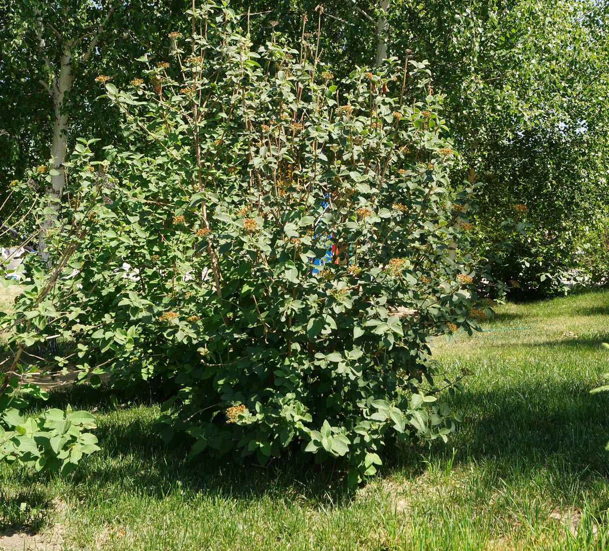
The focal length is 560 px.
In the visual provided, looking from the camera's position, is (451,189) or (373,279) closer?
(373,279)

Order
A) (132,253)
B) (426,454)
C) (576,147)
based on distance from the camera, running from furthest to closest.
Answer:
(576,147), (132,253), (426,454)

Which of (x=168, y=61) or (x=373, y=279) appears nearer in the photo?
(x=373, y=279)

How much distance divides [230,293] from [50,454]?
121 centimetres

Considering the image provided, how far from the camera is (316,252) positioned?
117 inches

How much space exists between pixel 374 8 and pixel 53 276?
820 centimetres

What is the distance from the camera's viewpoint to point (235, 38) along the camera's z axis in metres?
3.48

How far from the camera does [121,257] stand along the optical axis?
439 cm

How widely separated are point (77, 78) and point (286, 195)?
6.98m

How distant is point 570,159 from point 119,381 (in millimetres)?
9499

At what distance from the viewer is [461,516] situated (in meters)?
2.63

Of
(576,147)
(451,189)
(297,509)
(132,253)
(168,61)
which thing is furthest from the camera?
(451,189)

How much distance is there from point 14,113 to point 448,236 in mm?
7495

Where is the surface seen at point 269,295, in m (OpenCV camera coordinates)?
(-0.20, 0.11, 3.23)

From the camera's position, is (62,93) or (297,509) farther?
(62,93)

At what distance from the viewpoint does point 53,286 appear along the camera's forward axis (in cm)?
381

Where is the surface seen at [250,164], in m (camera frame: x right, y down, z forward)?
(-0.31, -0.64, 3.20)

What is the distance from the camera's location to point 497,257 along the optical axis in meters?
3.39

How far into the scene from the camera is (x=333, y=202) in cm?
342

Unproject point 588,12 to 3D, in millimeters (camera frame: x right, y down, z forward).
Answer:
(6333, -5867, 12484)

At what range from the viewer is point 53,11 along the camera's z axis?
7.55 meters

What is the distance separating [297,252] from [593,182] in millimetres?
10345

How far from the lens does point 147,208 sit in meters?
3.99
